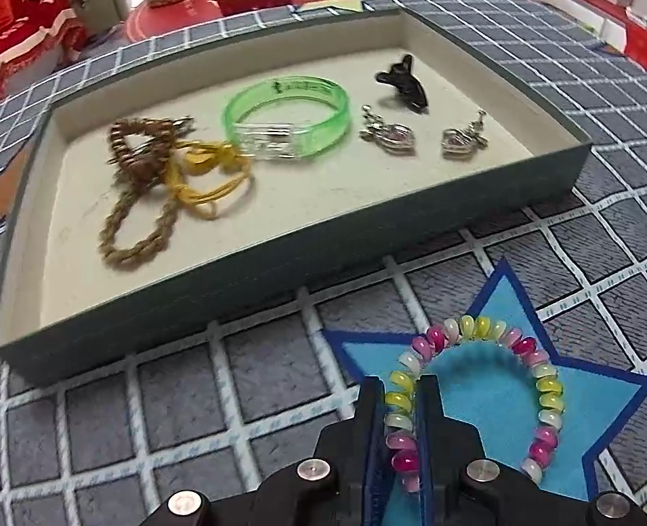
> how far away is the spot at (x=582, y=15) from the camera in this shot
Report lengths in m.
Depth: 1.437 m.
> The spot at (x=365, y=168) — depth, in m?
It's 0.210 m away.
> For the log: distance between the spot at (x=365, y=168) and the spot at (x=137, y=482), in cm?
Somewhere around 17.6 cm.
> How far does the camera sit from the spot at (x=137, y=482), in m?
The depth is 0.125 m.
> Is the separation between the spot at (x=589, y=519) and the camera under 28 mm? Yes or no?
no
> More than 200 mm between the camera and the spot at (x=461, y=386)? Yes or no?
no
